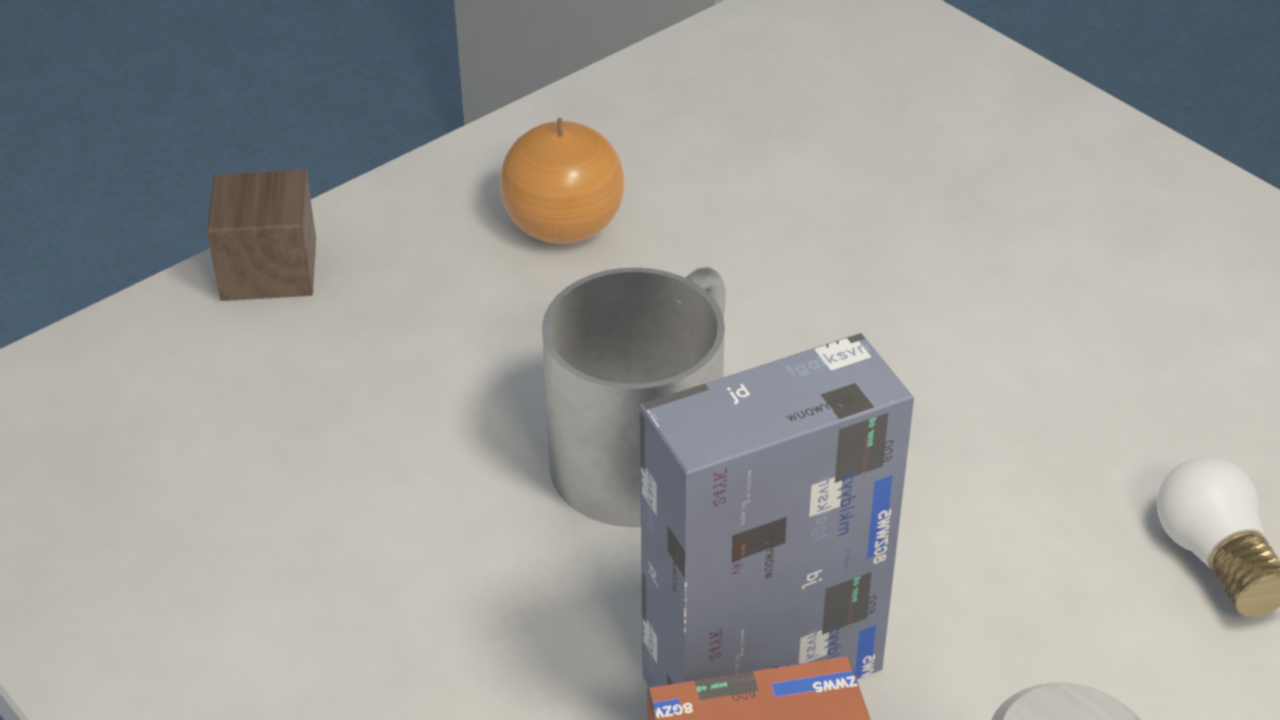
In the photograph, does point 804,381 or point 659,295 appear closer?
point 804,381

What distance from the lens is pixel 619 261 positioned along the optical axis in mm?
1012

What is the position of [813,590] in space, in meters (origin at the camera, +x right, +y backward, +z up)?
(0.066, -0.763, -0.087)

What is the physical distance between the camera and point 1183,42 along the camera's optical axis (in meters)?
2.750

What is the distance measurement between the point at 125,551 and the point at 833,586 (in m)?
0.313

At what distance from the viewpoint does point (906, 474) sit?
0.901 metres

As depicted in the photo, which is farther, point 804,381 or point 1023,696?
point 804,381

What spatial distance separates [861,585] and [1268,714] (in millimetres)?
176

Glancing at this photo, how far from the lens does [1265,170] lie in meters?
2.537

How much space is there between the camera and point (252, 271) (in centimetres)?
97.9

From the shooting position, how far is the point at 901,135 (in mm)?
1089

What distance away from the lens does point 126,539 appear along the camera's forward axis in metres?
0.876

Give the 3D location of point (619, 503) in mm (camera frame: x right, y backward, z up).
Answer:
(-9, -869, -62)

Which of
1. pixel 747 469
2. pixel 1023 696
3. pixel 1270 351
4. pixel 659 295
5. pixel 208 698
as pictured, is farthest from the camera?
pixel 1270 351

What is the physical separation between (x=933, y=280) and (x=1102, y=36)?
6.145 feet

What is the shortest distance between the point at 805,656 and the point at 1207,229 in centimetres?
37.5

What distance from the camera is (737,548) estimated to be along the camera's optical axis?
0.727 meters
